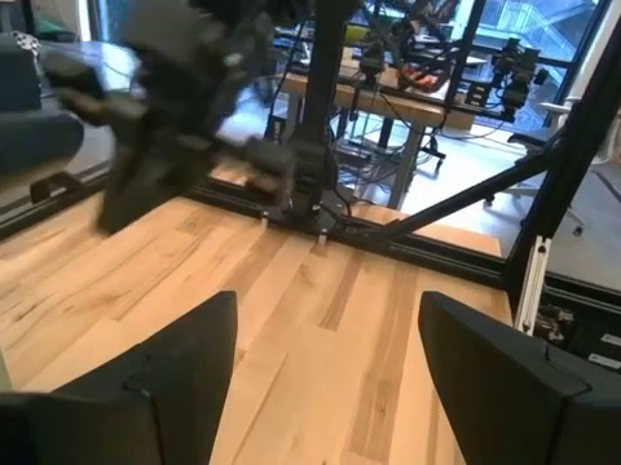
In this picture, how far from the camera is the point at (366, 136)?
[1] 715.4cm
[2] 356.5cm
2
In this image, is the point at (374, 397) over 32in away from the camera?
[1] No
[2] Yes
1
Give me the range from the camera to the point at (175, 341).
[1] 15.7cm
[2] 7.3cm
2
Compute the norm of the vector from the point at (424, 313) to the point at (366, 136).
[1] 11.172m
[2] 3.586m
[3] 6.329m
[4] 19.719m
2
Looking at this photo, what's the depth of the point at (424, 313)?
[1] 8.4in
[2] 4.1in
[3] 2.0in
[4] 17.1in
2
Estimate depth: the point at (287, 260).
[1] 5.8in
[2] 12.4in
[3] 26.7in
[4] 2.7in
3
